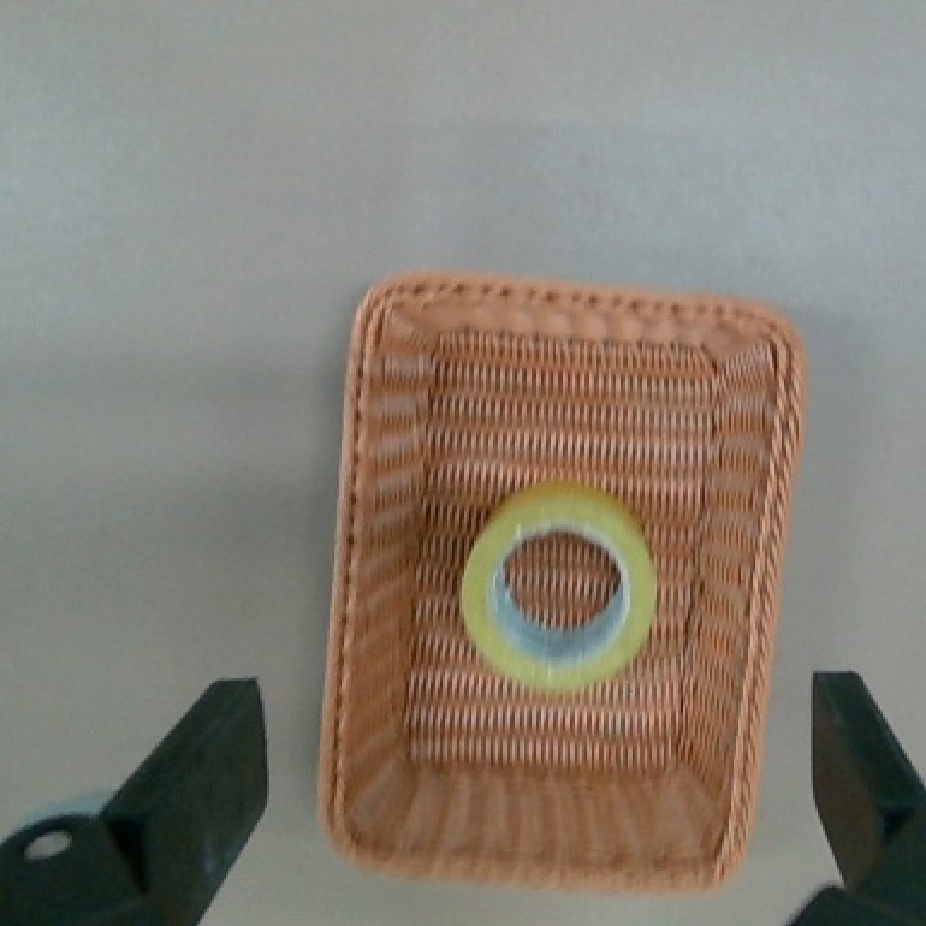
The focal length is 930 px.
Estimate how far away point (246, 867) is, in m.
0.563
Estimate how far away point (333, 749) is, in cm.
49.7
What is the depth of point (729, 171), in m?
0.538
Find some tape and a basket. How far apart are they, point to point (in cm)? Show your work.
Tape: pixel (559, 667), depth ≈ 53.0 cm
Basket: pixel (388, 566), depth ≈ 52.7 cm
Gap across the image ≈ 11.3 cm
Depth gap = 53.0 − 52.7 = 0.3 cm
Straight-line distance = √(gap across the image² + depth gap²) = √(11.3² + 0.3²) = 11.3 cm
